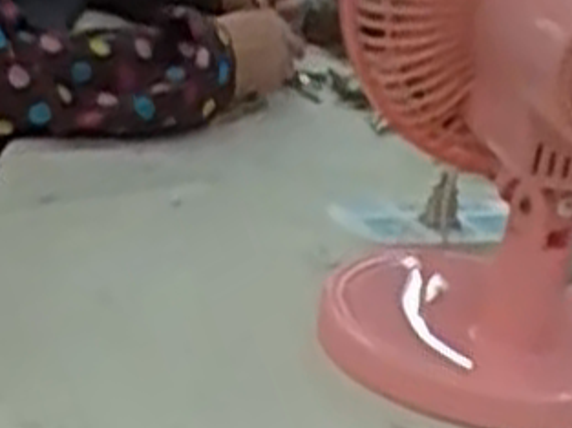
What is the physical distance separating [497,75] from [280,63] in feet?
1.668

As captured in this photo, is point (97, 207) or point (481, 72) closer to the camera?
point (481, 72)

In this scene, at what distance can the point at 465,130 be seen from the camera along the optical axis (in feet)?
2.784

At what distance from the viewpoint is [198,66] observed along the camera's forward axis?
1172 mm

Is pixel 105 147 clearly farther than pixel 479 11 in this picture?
Yes

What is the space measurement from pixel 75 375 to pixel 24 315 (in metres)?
0.064

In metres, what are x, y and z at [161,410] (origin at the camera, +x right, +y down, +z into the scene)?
(-0.062, 0.097, 0.695)

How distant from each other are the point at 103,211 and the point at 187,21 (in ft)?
1.021

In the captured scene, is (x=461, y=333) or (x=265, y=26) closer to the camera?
(x=461, y=333)

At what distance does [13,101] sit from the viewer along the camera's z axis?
1.086 metres

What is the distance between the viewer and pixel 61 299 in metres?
0.777

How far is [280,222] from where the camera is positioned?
3.338ft

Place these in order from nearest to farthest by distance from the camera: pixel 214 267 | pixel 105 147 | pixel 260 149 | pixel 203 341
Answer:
pixel 203 341 < pixel 214 267 < pixel 105 147 < pixel 260 149

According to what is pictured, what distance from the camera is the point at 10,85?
3.571ft

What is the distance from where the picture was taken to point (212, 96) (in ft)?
3.876

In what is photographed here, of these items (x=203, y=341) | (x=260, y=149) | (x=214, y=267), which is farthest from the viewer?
(x=260, y=149)

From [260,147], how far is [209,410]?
568 mm

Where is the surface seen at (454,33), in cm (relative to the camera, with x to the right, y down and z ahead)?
(9.3, -10.0, 78.7)

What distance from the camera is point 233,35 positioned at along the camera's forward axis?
1239mm

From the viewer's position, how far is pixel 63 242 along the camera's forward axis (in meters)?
0.872

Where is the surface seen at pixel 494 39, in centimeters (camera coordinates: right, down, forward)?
(11.4, -9.6, 78.2)

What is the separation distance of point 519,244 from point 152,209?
0.281 m

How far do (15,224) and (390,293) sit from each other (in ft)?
0.796
